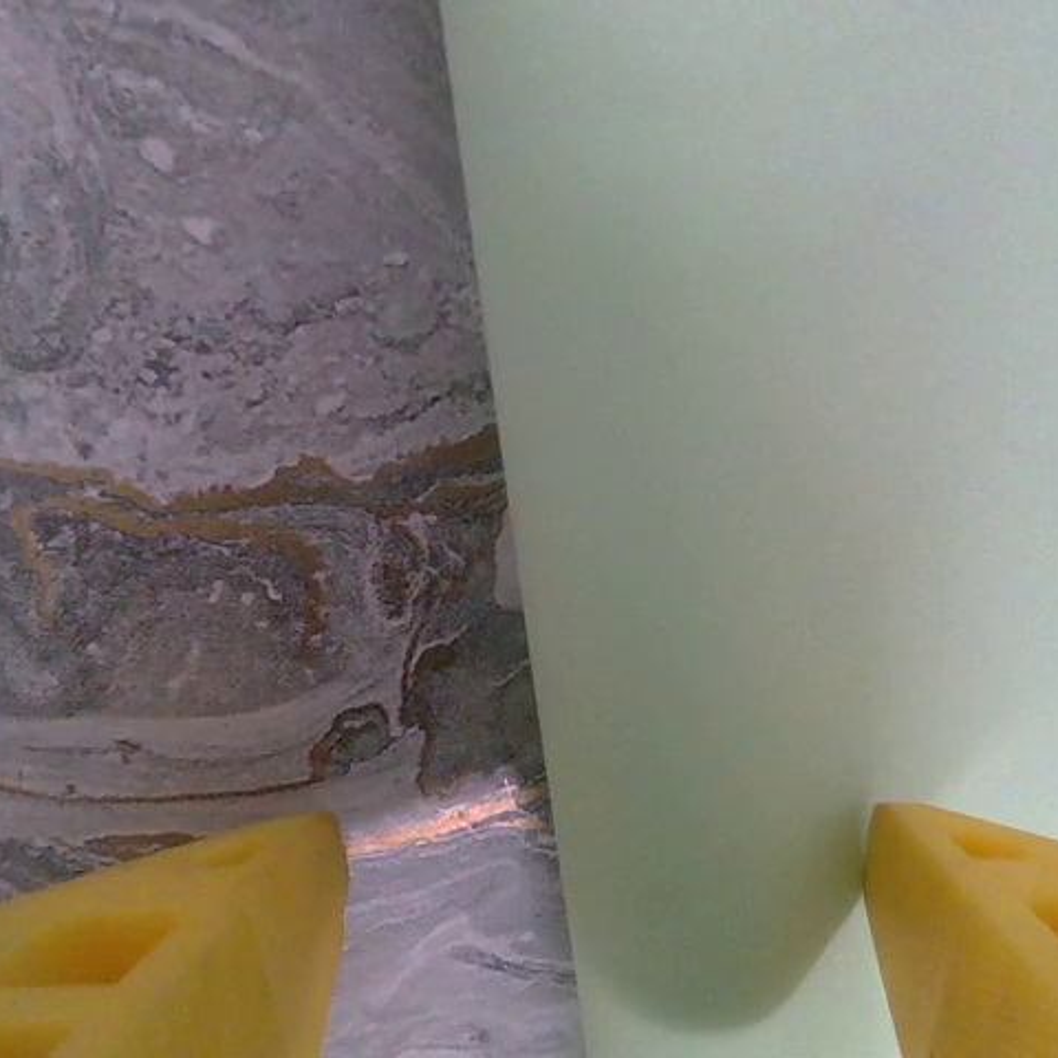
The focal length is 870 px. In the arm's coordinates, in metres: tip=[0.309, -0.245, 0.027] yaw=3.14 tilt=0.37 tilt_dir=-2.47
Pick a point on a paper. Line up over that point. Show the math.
Paper: pixel (843, 441)
Spot straight below the gripper: (576, 809)
Gap right in the image ≈ 0.029 m
Gap up in the image ≈ 0.043 m
Image right, in the arm's axes = (cos(yaw), sin(yaw)) = (cos(3.14), sin(3.14)) = (-1.000, 0.002)
Image up, in the arm's axes = (-sin(yaw), cos(yaw)) = (-0.002, -1.000)
Move = gap right × image right + gap up × image up = 0.029 × (-1.000, 0.002) + 0.043 × (-0.002, -1.000) = (-0.029, -0.043) m
Goal = tip + move = (0.309, -0.245) + (-0.029, -0.043) = (0.280, -0.288) m
Distance to move = √((-0.029)² + (-0.043)²) = 0.052 m
Lined up before moving (within 0.02 m)? 0.052 ≥ 0.02, so no
